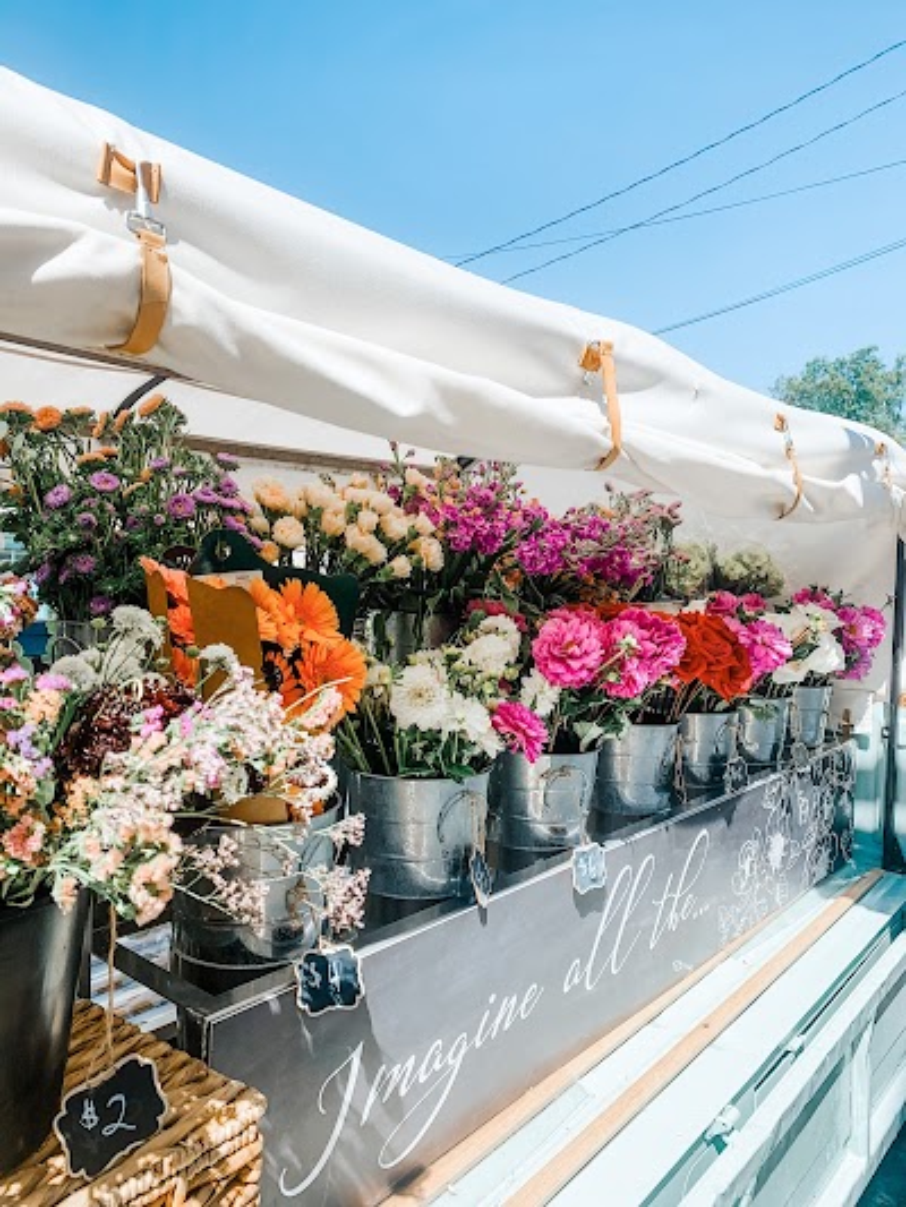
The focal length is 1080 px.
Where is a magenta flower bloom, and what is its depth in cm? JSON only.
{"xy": [639, 653], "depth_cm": 176.9}
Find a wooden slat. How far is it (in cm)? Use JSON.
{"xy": [551, 1090], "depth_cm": 172.0}
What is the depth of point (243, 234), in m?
1.225
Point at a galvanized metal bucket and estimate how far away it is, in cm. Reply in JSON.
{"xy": [281, 906], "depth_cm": 136.4}
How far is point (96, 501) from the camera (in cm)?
176.2
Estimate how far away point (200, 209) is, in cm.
119.1
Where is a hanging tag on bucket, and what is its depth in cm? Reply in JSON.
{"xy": [109, 1117], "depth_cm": 111.3}
